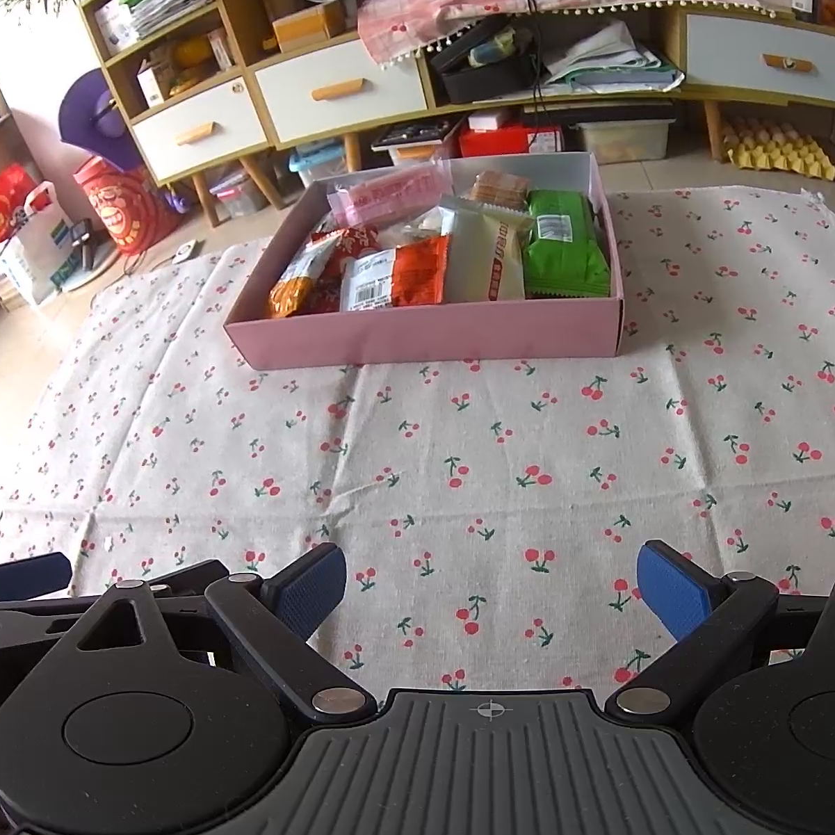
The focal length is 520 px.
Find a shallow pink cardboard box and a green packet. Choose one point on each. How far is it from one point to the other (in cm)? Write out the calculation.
Shallow pink cardboard box: at (422, 345), depth: about 30.7 cm
Green packet: at (564, 244), depth: about 30.4 cm
Offset across the image: about 10.7 cm
Depth offset = 30.7 - 30.4 = 0.3 cm
Total distance = sqrt(offset across the image^2 + depth offset^2) = sqrt(10.7^2 + 0.3^2) = 10.7 cm
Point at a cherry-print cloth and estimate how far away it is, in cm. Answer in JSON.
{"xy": [491, 473], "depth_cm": 26.8}
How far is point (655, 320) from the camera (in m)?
0.316
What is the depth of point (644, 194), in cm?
40.9
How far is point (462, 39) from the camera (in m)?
0.813
